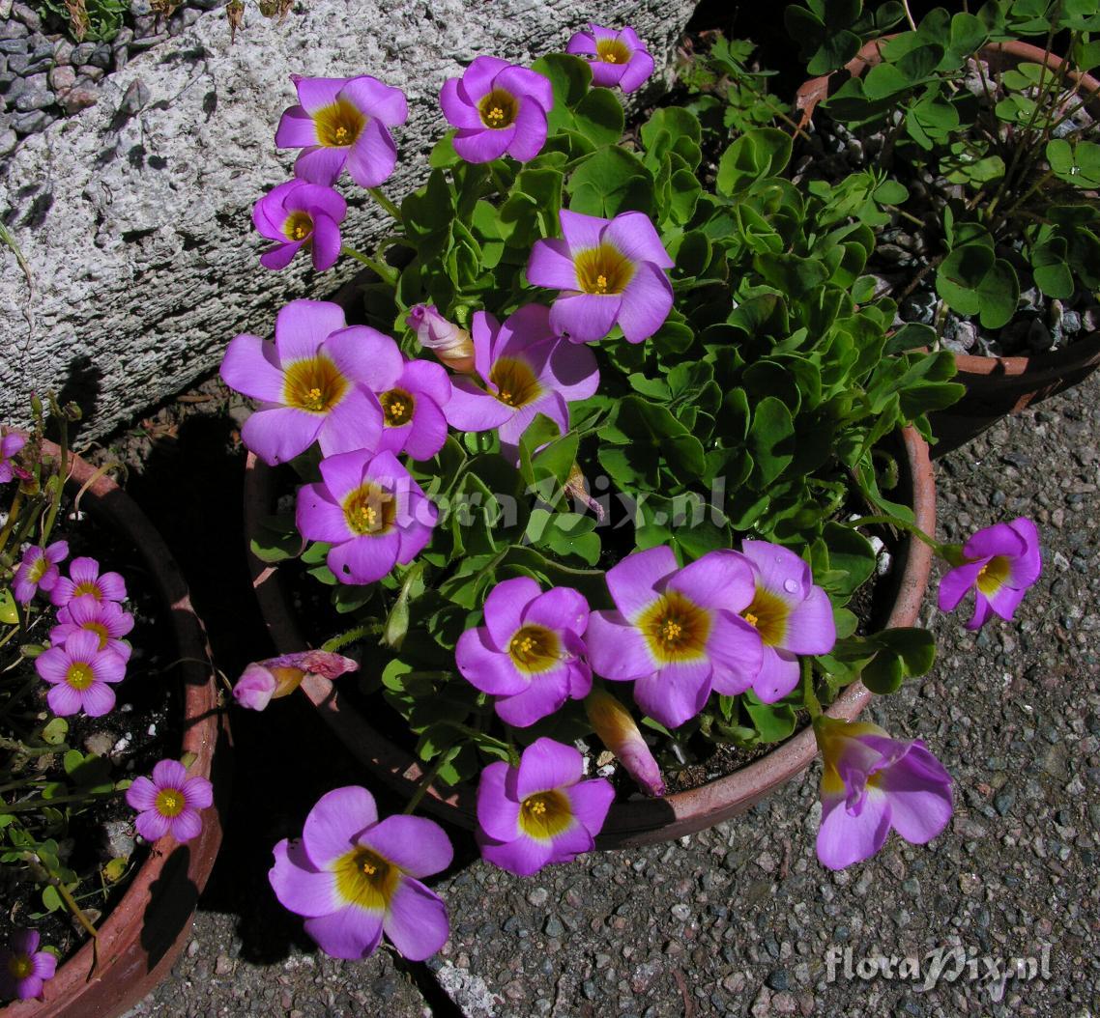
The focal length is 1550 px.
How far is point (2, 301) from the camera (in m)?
0.41
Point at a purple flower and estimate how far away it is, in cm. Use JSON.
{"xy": [311, 381], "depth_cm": 35.0}
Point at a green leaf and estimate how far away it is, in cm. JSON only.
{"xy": [771, 438], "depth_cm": 36.9}
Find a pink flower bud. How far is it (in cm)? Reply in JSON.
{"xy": [623, 740], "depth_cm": 34.8}
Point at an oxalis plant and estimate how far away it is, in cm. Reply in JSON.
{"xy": [584, 474], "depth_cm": 39.0}
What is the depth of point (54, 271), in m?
0.42
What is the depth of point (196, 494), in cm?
50.9
